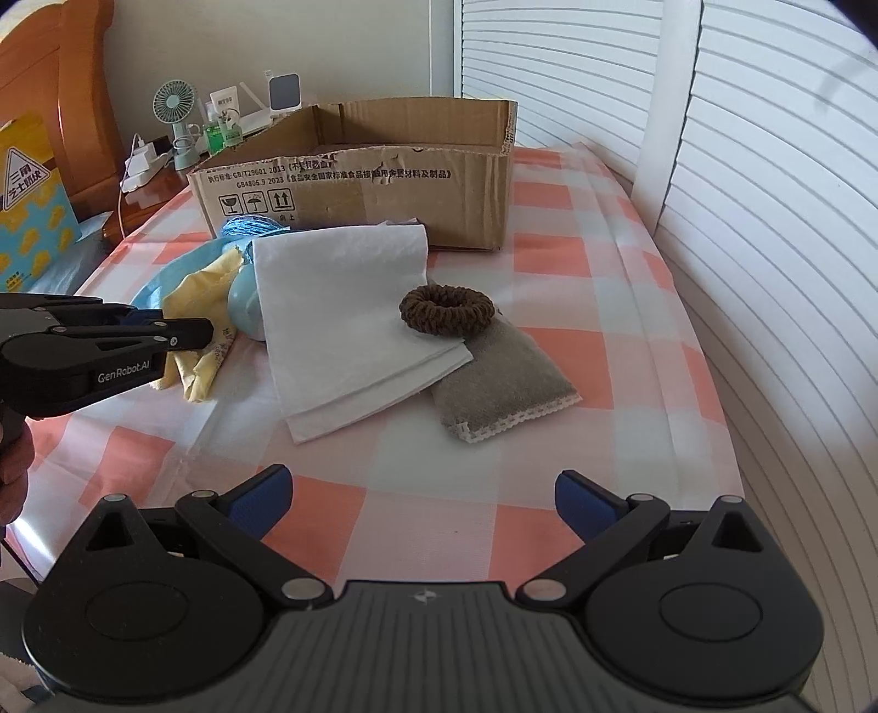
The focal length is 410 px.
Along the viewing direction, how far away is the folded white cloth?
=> 216 millimeters
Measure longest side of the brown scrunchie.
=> 49 millimeters
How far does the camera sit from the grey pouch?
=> 185 millimeters
